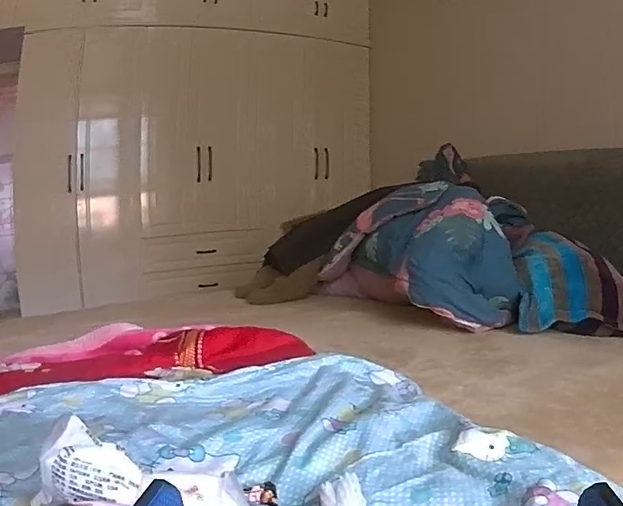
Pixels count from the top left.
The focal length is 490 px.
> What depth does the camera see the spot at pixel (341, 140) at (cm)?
334.5 centimetres.
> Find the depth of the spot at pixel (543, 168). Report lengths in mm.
1872 millimetres.
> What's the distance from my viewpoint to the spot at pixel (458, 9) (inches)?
101.1 inches.
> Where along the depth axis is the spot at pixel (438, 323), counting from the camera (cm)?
127.0 centimetres.
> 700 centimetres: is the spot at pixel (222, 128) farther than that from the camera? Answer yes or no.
No.
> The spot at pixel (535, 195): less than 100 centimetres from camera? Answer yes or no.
No.
